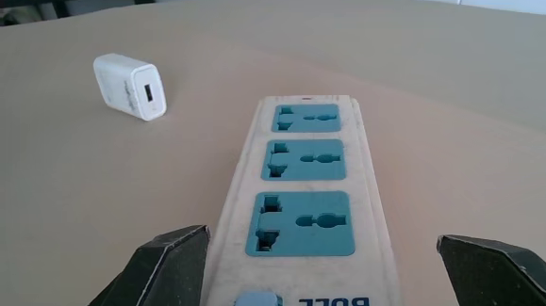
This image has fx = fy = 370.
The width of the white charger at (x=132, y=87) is 0.05 metres.
